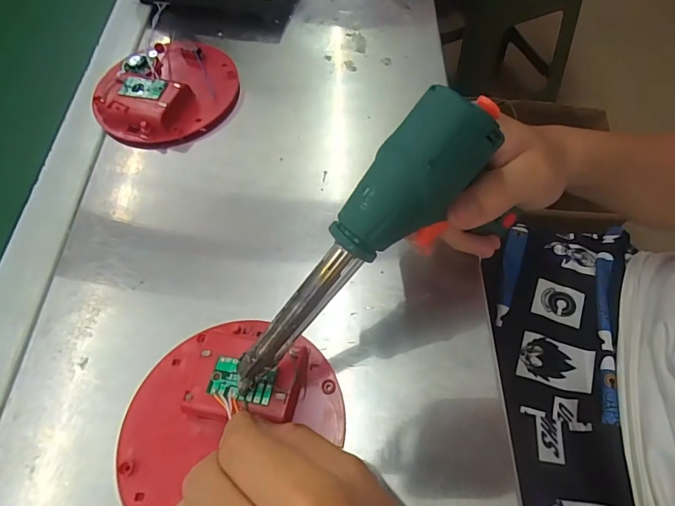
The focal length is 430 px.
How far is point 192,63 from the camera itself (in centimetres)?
41.9

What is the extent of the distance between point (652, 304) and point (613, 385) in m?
0.08

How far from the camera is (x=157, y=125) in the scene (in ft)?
1.21

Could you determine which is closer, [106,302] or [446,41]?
[106,302]

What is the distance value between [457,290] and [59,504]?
10.83 inches

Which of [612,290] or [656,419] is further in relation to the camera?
[612,290]

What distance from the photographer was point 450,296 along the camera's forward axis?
0.34 metres

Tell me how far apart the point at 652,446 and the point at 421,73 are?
360 mm

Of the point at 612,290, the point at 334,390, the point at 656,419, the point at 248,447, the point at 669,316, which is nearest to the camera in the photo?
the point at 248,447

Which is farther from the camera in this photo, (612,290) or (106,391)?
(612,290)

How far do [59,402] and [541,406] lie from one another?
1.152ft

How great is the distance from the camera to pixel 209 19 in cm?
46.0

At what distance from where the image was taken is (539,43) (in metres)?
1.31

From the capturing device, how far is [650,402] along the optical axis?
0.30 m

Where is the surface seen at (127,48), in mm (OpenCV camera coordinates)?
(-227, -226, 492)

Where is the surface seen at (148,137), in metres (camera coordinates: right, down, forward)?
(-0.153, -0.097, 0.373)

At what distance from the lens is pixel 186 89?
1.261ft

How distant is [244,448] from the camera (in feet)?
0.61

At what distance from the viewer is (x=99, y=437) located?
27.2 centimetres

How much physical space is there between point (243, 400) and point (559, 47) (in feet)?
4.18

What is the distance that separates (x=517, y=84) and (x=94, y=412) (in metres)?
1.66

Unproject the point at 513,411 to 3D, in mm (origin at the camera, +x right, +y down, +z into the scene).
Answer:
(154, 137, 363)

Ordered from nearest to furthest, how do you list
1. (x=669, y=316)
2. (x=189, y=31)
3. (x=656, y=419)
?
(x=656, y=419) → (x=669, y=316) → (x=189, y=31)
